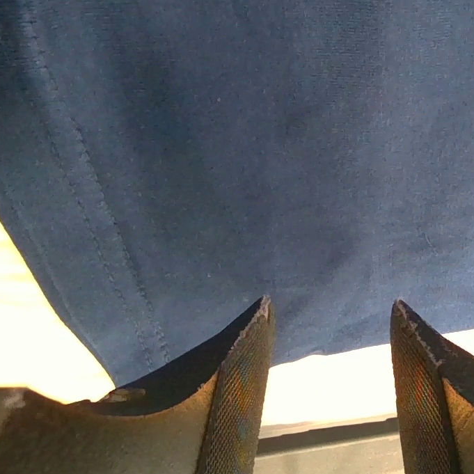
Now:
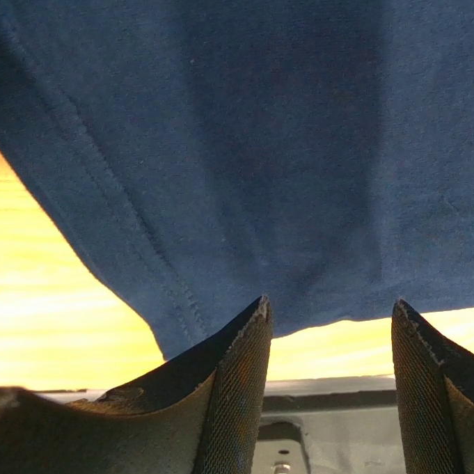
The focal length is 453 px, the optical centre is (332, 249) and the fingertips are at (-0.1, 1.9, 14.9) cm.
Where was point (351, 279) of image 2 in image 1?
[329, 313]
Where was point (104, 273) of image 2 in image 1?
[76, 314]
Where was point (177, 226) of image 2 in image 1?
[165, 262]
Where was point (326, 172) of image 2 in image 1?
[322, 210]
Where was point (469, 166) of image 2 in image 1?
[450, 207]
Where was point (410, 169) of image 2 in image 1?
[400, 209]
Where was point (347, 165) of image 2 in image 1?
[343, 204]
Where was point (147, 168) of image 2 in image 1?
[145, 201]
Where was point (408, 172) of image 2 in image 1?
[398, 211]
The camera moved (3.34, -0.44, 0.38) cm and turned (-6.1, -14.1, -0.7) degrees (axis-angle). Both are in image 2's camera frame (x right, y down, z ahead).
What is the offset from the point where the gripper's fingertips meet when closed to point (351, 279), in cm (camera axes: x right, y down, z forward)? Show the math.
Same point in image 1: (329, 313)
Lens distortion: small
Corrected for the turn = (329, 313) rotated by (6.1, 14.1, 0.7) degrees = (442, 266)
Disparity in x = 442 - 351 = 91 px
Pixels from centre = 442 - 332 = 110 px
Depth = (focal length × move right - pixels from centre × move ahead) / disparity = (453 × 3.34 - 110 × 0.38) / 91 = (1513.02 - 41.8) / 91 = 1471.22 / 91 = 16.2 cm
Right of the camera = (x - centre x) × depth / focal length = (351 - 332) × 16.2 / 453 = 0.7 cm
Down from the camera = (y - centre y) × depth / focal length = (279 - 249) × 16.2 / 453 = 1.1 cm
From the fingertips = (right, down, depth) - fingertips = (0.7, 1.1, 16.2) - (-0.1, 1.9, 14.9) = (0.8, -0.8, 1.3) cm
If I closed now, would that point be between the fingertips? maybe
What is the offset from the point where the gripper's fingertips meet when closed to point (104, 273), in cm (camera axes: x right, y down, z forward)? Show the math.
Same point in image 1: (76, 314)
Lens distortion: small
Corrected for the turn = (76, 314) rotated by (6.1, 14.1, 0.7) degrees = (209, 259)
Disparity in x = 209 - 104 = 105 px
Pixels from centre = 209 - 332 = -123 px
Depth = (focal length × move right - pixels from centre × move ahead) / disparity = (453 × 3.34 - (-123) × 0.38) / 105 = (1513.02 - (-46.74)) / 105 = 1559.76 / 105 = 14.9 cm
Right of the camera = (x - centre x) × depth / focal length = (104 - 332) × 14.9 / 453 = -7.5 cm
Down from the camera = (y - centre y) × depth / focal length = (273 - 249) × 14.9 / 453 = 0.8 cm
From the fingertips = (right, down, depth) - fingertips = (-7.5, 0.8, 14.9) - (-0.1, 1.9, 14.9) = (-7.4, -1.1, 0.0) cm
If I closed now, would that point be between the fingertips? no
